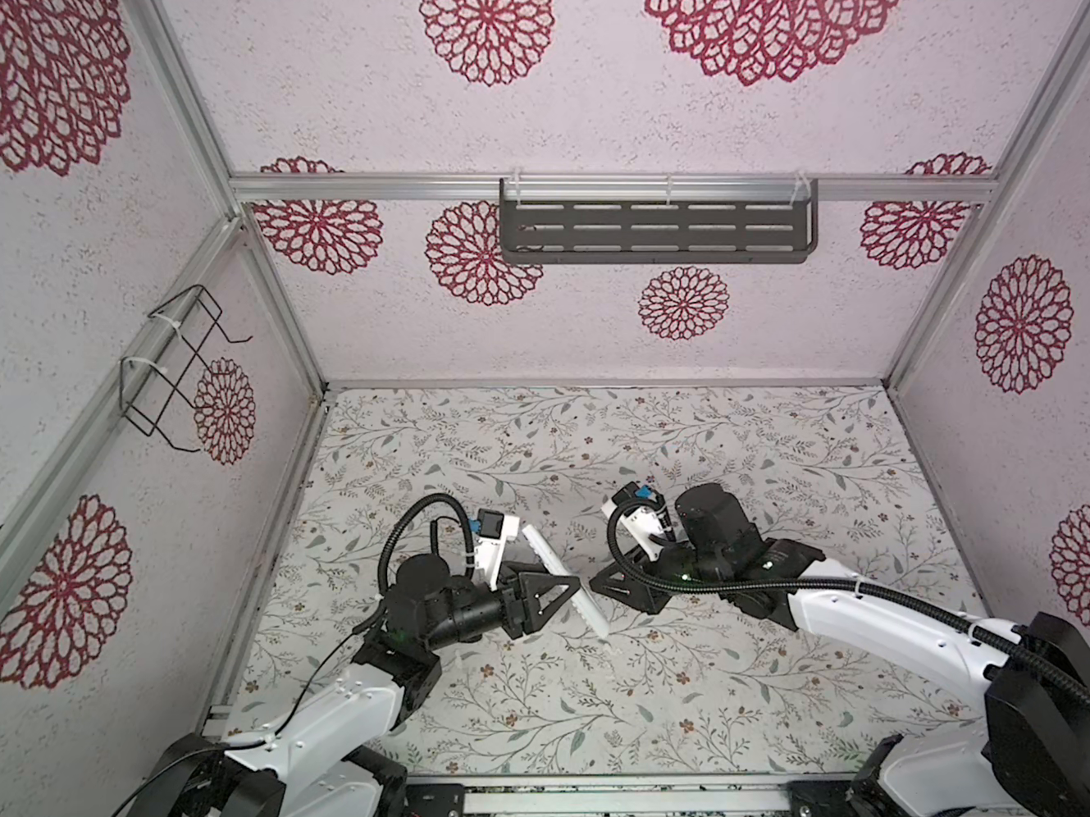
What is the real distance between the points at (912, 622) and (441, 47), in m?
0.870
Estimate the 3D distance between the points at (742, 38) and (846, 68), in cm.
15.2
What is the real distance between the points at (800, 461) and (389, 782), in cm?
83.0
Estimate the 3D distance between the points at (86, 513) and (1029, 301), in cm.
129.7
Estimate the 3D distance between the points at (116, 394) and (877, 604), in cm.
83.5
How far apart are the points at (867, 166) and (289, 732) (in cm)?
105.0
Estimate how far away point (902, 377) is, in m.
1.239
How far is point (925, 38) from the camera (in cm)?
80.9
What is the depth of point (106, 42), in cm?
72.2
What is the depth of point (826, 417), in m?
1.187
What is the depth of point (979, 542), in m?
1.035
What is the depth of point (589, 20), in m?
0.791
